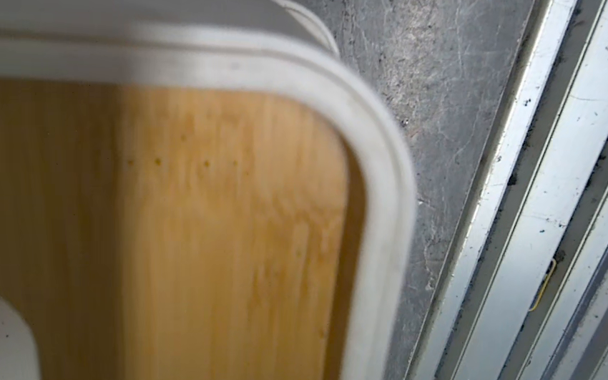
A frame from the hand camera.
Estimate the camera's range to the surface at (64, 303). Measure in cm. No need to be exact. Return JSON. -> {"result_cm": 6}
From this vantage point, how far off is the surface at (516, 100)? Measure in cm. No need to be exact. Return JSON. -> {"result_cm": 20}
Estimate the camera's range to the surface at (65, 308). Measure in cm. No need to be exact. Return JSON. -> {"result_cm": 6}
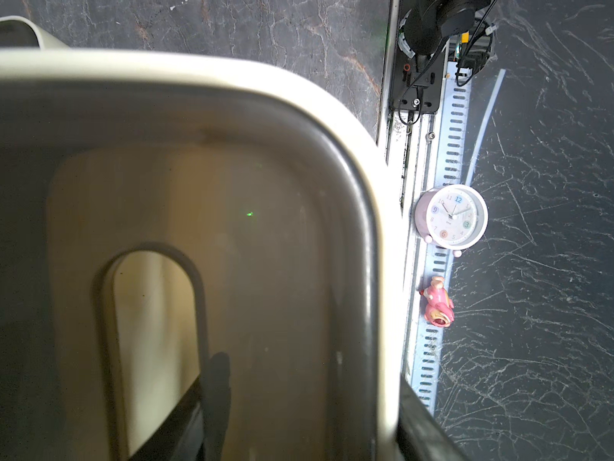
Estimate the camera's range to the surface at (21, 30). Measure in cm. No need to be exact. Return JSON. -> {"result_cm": 30}
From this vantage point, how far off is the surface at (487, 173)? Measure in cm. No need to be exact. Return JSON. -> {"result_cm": 39}
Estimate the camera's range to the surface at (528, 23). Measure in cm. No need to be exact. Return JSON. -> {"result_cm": 38}
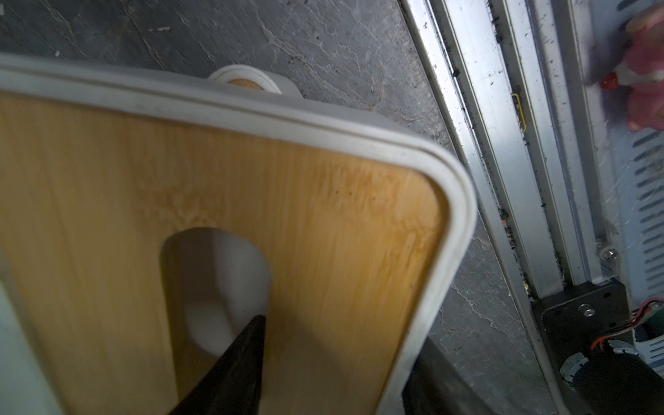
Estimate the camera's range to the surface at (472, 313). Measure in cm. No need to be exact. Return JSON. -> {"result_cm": 23}
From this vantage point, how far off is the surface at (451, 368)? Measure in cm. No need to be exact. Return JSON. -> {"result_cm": 7}
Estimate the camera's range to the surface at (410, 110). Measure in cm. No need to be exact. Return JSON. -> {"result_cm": 16}
